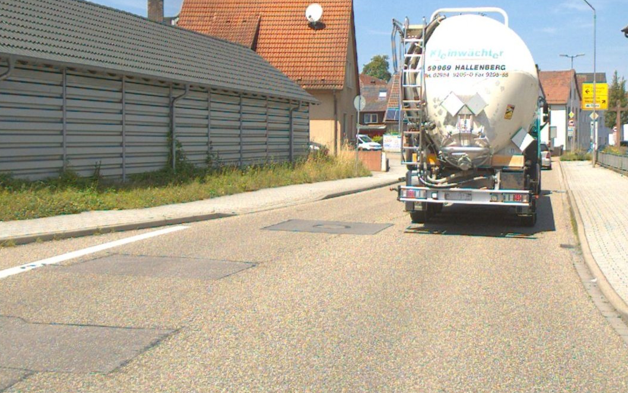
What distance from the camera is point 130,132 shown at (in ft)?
78.0

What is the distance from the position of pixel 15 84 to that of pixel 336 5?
115ft

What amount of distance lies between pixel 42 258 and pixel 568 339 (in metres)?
7.40

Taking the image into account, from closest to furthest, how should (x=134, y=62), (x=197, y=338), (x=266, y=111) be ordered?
(x=197, y=338), (x=134, y=62), (x=266, y=111)

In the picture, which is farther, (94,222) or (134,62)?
(134,62)

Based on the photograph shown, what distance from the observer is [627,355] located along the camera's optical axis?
7335 millimetres

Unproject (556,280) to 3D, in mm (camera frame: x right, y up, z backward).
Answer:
(2938, -974, -11521)

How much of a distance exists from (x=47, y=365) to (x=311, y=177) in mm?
27720

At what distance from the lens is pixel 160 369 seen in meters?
6.73

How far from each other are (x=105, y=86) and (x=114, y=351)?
15902 mm

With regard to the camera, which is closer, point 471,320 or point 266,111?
point 471,320

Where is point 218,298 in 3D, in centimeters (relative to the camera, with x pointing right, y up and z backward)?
(-95, -97, -973)

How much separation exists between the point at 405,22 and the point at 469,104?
2.03 m

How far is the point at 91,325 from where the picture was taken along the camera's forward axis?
8.36 m

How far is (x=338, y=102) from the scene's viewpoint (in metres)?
48.9

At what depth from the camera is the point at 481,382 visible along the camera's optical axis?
6513mm

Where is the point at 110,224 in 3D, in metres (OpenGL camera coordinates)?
(-3.46, -0.43, -16.56)

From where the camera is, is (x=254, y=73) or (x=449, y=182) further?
(x=254, y=73)

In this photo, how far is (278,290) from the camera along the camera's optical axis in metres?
10.4

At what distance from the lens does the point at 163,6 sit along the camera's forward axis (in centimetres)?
6254

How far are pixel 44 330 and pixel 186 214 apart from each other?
37.8ft

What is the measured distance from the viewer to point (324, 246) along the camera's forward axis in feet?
49.0

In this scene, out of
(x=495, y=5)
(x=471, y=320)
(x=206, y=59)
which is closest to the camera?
(x=471, y=320)
